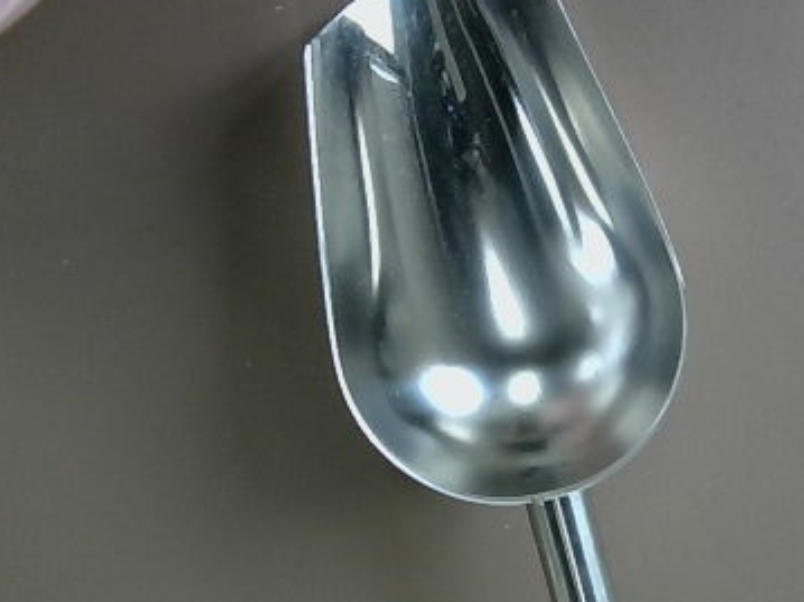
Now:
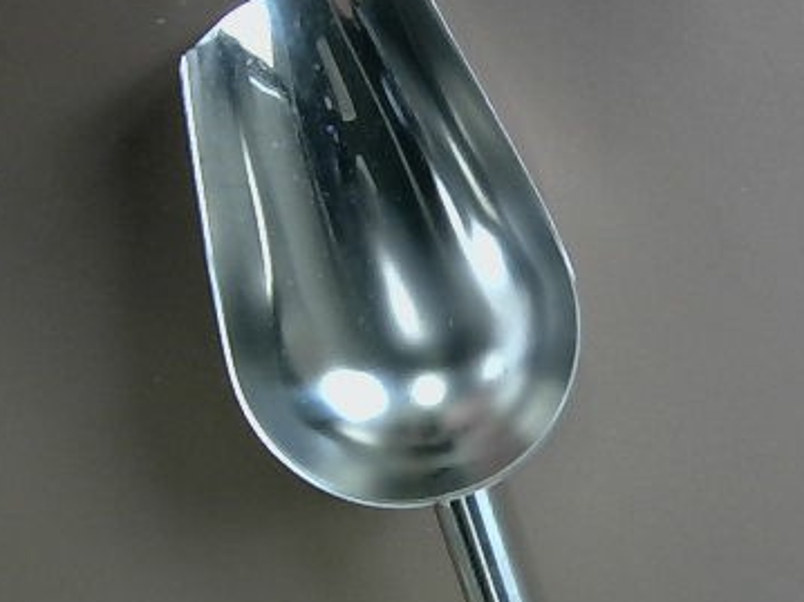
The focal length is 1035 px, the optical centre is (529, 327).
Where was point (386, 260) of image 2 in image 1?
[491, 256]
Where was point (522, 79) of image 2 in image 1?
[633, 82]
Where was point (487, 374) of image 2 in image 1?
[584, 374]
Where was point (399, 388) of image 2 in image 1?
[495, 384]
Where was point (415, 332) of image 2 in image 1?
[516, 329]
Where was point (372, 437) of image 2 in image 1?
[468, 433]
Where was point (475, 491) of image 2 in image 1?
[570, 492]
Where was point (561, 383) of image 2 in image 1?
[661, 388]
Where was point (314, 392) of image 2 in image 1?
[413, 386]
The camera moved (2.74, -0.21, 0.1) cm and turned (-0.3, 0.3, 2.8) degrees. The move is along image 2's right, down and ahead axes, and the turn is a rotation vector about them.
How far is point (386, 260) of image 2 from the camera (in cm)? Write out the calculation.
Same point in image 1: (491, 256)
Lens distortion: small
Without the rotation = (491, 256) rotated by (0.3, -0.3, -2.8) degrees = (482, 253)
Disparity in x = 482 - 386 = 96 px
Pixels from centre = 482 - 529 = -47 px
Depth = (focal length * move right - pixels from centre * move ahead) / disparity = (1035 * 2.74 - (-47) * 0.1) / 96 = (2835.9 - (-4.7)) / 96 = 2840.6 / 96 = 29.6 cm
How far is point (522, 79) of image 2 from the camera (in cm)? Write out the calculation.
Same point in image 1: (633, 82)
Lens distortion: small
Without the rotation = (633, 82) rotated by (0.3, -0.3, -2.8) degrees = (615, 72)
Disparity in x = 615 - 522 = 93 px
Pixels from centre = 615 - 529 = 86 px
Depth = (focal length * move right - pixels from centre * move ahead) / disparity = (1035 * 2.74 - 86 * 0.1) / 93 = (2835.9 - 8.6) / 93 = 2827.3 / 93 = 30.4 cm
